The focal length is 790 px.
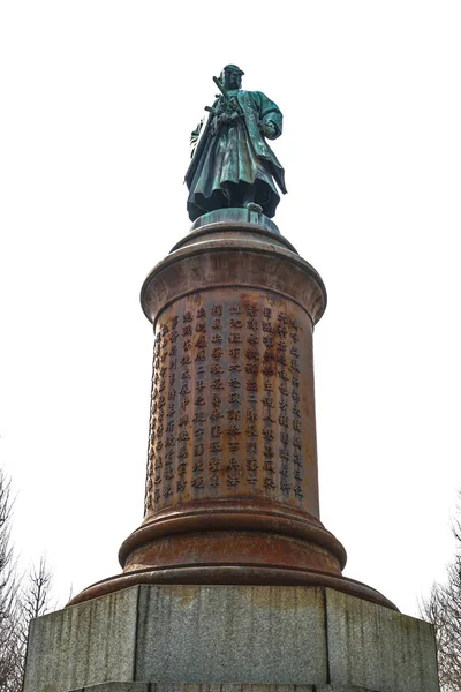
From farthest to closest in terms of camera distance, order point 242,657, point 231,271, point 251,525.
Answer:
point 231,271
point 251,525
point 242,657

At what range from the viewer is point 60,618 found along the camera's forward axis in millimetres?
5816

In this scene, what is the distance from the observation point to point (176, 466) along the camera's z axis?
6504 mm

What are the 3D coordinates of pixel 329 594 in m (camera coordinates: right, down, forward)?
(0.67, 1.68, 5.32)

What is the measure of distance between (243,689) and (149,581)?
3.92 ft

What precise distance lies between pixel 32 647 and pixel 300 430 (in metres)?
2.72

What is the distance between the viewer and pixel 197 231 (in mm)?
7750

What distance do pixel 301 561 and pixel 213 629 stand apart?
1.13m

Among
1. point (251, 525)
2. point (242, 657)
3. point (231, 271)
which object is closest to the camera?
point (242, 657)

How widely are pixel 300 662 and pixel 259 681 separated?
296 millimetres

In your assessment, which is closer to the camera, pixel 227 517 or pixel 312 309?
pixel 227 517

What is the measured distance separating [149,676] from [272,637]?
83 centimetres

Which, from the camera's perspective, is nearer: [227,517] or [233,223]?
[227,517]

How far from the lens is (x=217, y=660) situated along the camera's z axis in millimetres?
5051

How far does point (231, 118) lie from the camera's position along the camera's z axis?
343 inches

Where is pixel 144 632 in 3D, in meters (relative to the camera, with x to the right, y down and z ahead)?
(-0.56, 1.87, 5.13)

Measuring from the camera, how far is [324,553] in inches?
250

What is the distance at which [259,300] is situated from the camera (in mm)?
7086

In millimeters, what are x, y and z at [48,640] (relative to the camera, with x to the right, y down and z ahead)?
(-1338, 2170, 5785)

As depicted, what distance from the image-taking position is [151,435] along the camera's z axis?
7.05 meters

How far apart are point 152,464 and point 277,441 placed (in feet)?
3.72

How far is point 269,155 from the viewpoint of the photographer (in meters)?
8.48

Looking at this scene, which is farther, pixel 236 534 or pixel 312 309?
pixel 312 309
